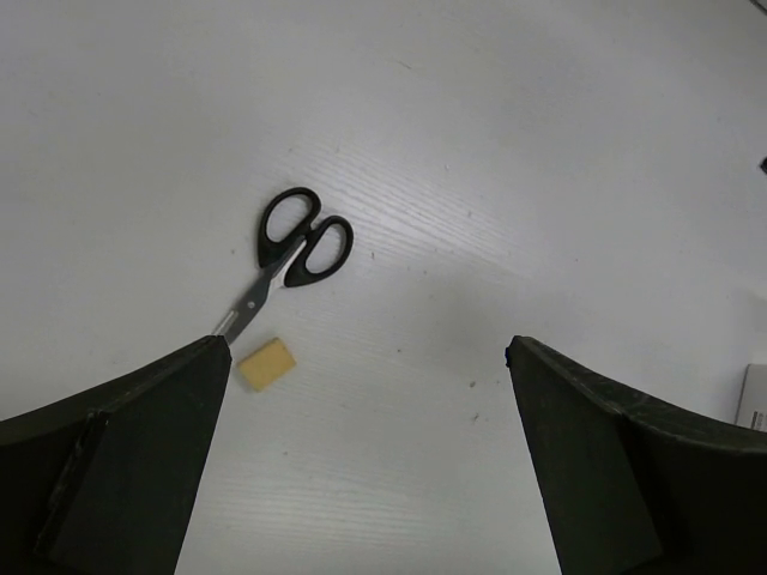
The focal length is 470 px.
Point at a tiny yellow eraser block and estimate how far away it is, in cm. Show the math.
Position in the image: (267, 364)
Endpoints: (247, 379), (288, 349)
Size in pixels = √((288 - 247)² + (379 - 349)²) = 51 px
Physical size ≈ 3.2 cm
Depth = focal length · physical size / size in pixels = 470 · 3.2 / 51 = 29.5 cm
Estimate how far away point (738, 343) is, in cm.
50.1
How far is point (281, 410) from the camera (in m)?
0.319
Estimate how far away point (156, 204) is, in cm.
29.2
